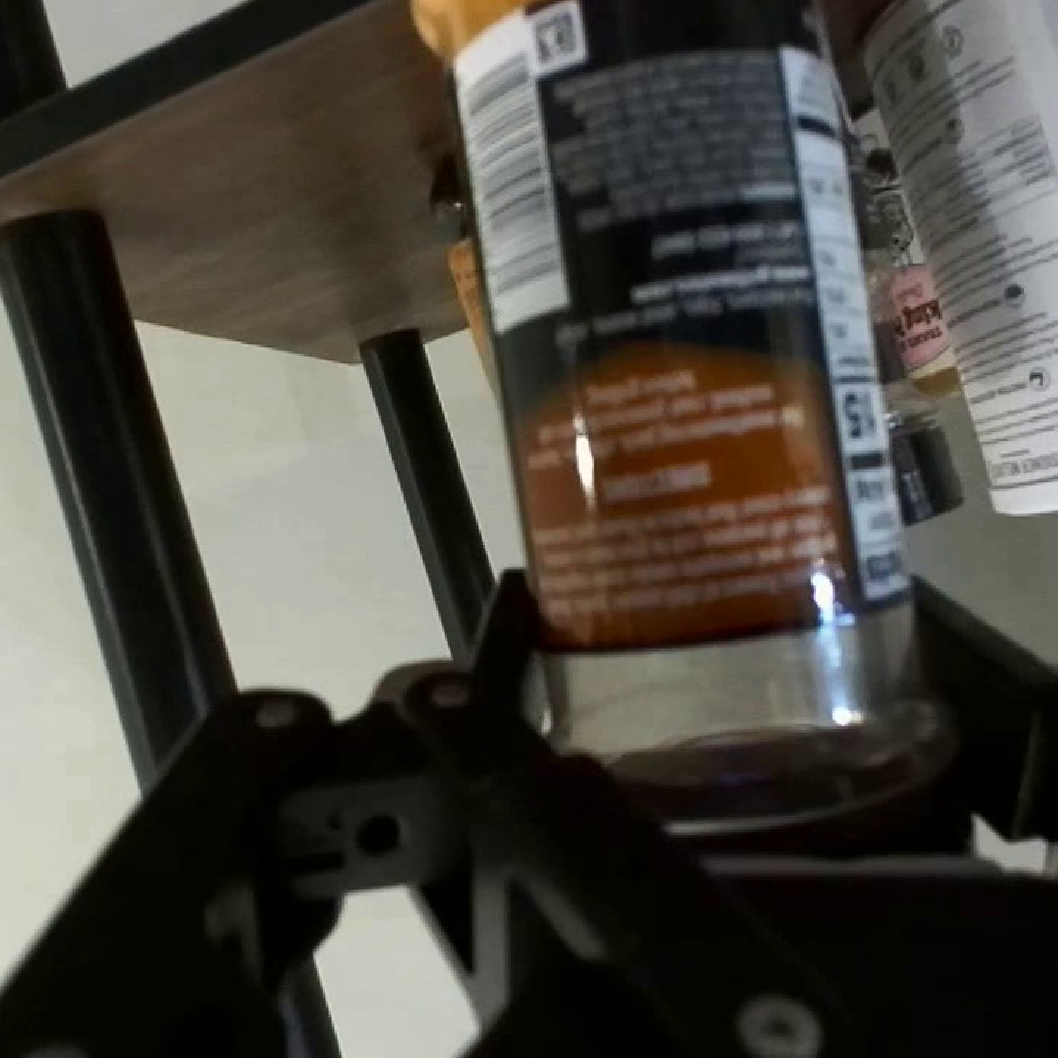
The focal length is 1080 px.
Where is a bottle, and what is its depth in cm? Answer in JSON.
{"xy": [647, 108], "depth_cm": 12.2}
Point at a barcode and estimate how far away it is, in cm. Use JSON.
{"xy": [503, 122], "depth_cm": 13.0}
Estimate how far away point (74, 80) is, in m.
0.63
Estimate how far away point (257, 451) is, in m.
0.68
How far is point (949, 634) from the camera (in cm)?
14.6
